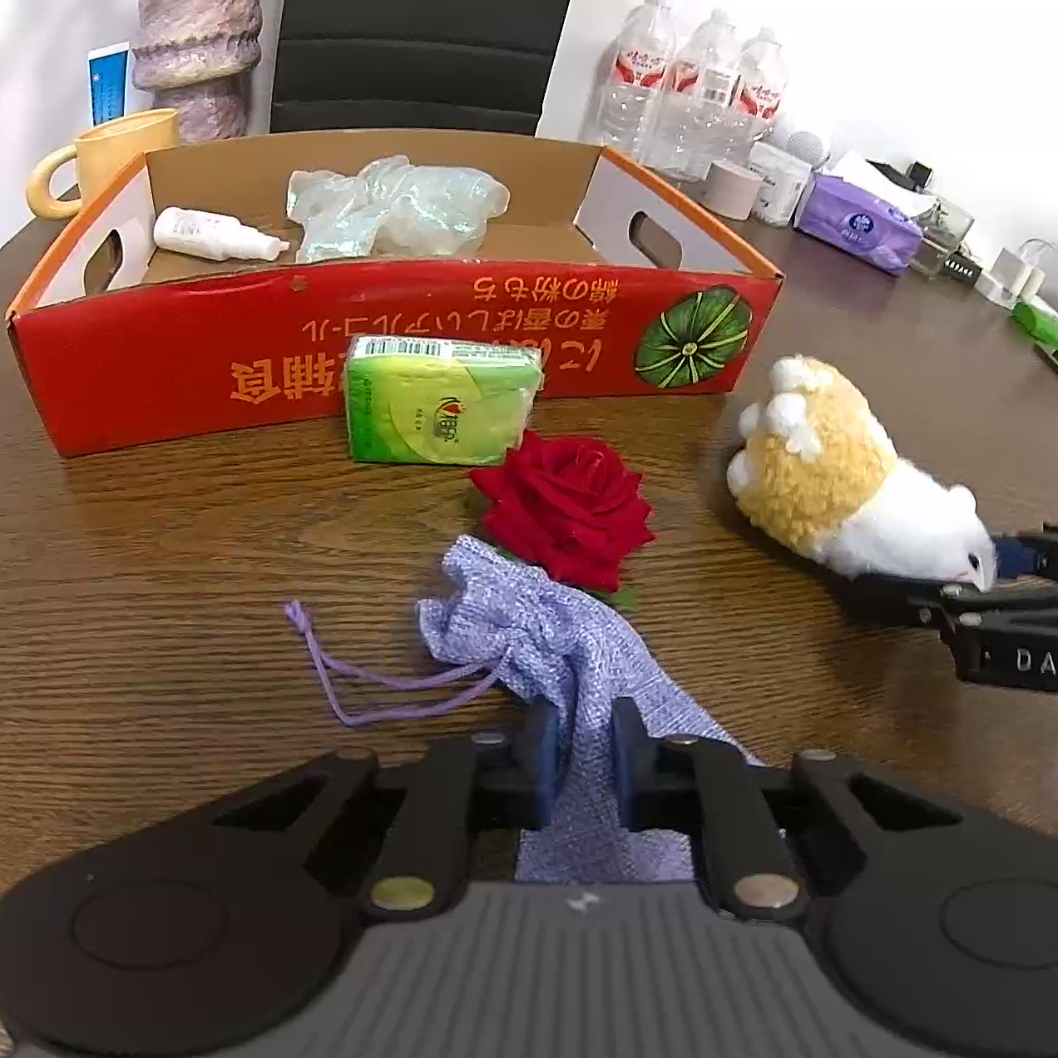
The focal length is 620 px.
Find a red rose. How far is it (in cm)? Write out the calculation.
Location: (571, 512)
Edge pixels: (504, 460), (632, 549)
Size in pixels = √((632 - 504)² + (549 - 460)²) = 156 px
True size ≈ 5.1 cm
Depth = focal length × true size / size in pixels = 620 × 5.1 / 156 = 20.3 cm
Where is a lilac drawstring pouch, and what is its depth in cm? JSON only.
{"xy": [547, 640], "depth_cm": 15.3}
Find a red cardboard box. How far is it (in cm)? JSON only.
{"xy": [135, 343], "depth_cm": 16.9}
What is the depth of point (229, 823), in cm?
6.8
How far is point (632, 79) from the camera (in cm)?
51.4
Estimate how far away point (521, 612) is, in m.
0.153
